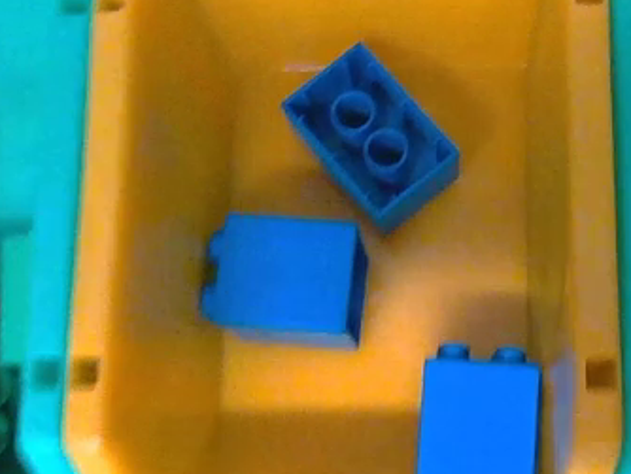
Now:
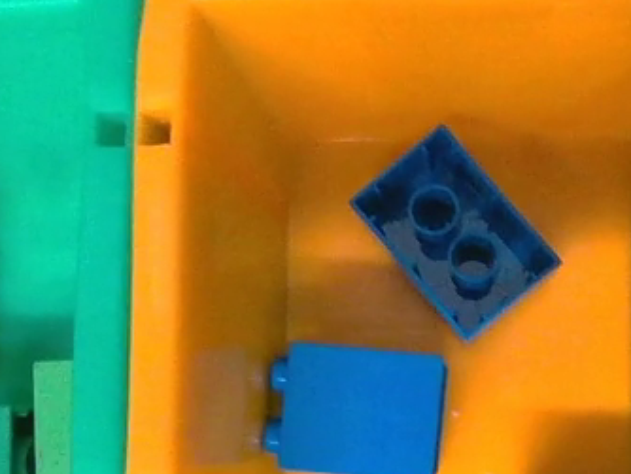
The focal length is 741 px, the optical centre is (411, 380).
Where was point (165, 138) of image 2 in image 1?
[118, 6]
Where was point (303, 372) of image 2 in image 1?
[235, 238]
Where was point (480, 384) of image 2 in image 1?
[397, 272]
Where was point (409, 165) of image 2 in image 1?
[332, 77]
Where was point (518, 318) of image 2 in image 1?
[430, 215]
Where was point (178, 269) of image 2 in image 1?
[125, 110]
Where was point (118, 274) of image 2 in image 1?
[75, 116]
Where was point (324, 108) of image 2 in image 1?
[260, 30]
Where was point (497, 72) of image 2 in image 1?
out of view
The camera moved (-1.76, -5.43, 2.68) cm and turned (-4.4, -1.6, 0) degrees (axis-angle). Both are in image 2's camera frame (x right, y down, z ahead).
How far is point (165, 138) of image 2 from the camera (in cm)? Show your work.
Match in image 1: (118, 6)
Lens distortion: small
Without the rotation = (118, 6) rotated by (4.4, 1.6, 0) degrees = (130, -64)
Shift in y = -64 - 138 = -202 px
Pixels from centre = -64 - 380 = -444 px
Depth = (focal length * move down - pixels from centre * move ahead) / shift = (741 * (-5.43) - (-444) * 2.68) / (-202) = (-4023.63 - (-1189.92)) / (-202) = -2833.71 / (-202) = 14.0 cm
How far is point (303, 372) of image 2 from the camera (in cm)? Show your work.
Match in image 1: (235, 238)
Lens distortion: small
Without the rotation = (235, 238) rotated by (4.4, 1.6, 0) degrees = (254, 179)
Shift in y = 179 - 372 = -193 px
Pixels from centre = 179 - 380 = -201 px
Depth = (focal length * move down - pixels from centre * move ahead) / shift = (741 * (-5.43) - (-201) * 2.68) / (-193) = (-4023.63 - (-538.68)) / (-193) = -3484.95 / (-193) = 18.1 cm
